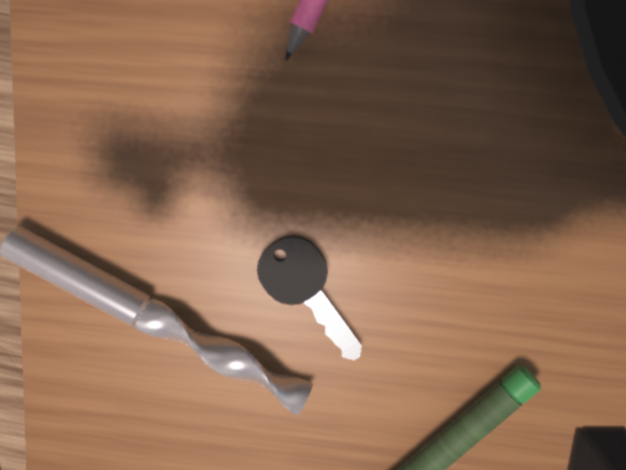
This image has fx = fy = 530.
Please tell me the depth of the key seen at x=304, y=286 as seen from the camera. Give it in centimetres. Just the number.
17.0
What is the depth value of the pen seen at x=452, y=442, in centimetres? Just the number.
17.6
What depth does the camera see the surface at x=242, y=95 at, in centimetres? Just the number.
15.8
closest to cam between the surface at x=82, y=408 and the surface at x=244, y=80?
surface at x=244, y=80
Checking: how far is the surface at x=119, y=383 from my camera right now, in centimetres? Just the number.
18.6
the depth at the surface at x=82, y=92, in centimetres? Just the number.
16.0
